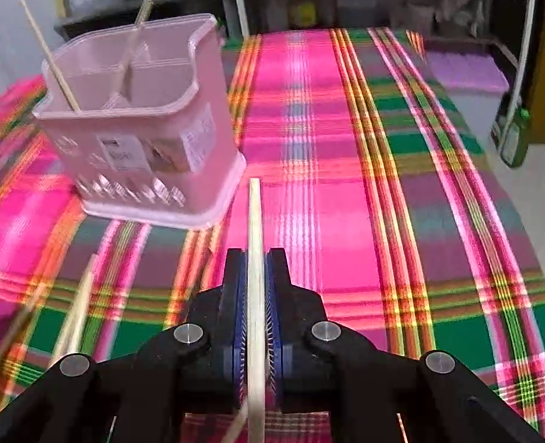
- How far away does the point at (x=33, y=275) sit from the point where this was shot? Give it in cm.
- The point at (x=33, y=275) appears at a camera distance of 26.6 centimeters.
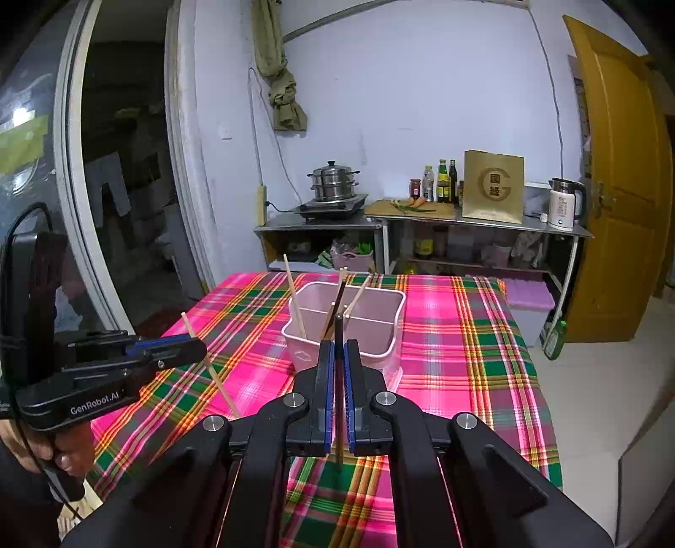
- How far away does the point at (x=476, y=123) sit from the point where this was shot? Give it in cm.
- The point at (x=476, y=123) appears at a camera distance of 112.2 centimeters.
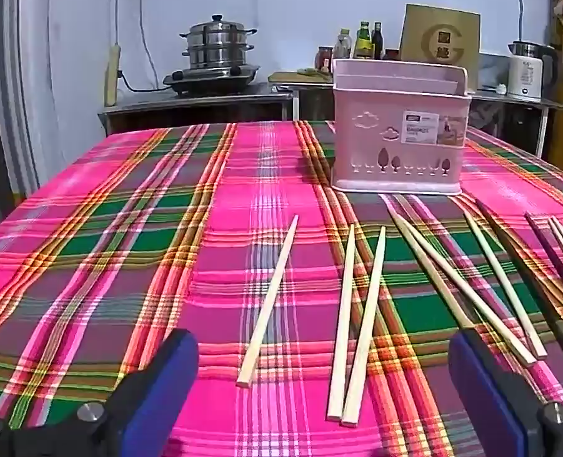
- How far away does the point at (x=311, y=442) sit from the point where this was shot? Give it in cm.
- The point at (x=311, y=442) appears at a camera distance of 14.7 centimeters.
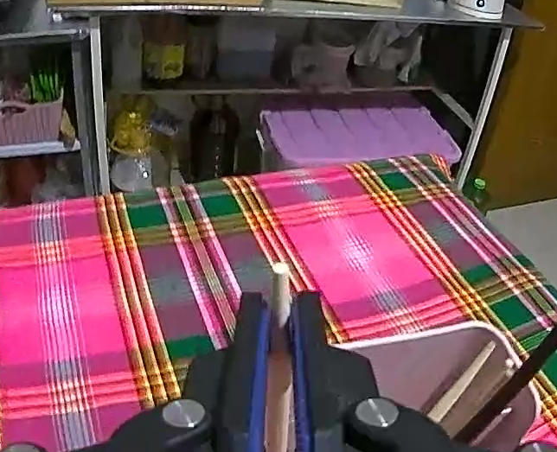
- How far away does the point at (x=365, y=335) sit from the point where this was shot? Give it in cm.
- The point at (x=365, y=335) appears at a camera distance of 42.5 centimeters.
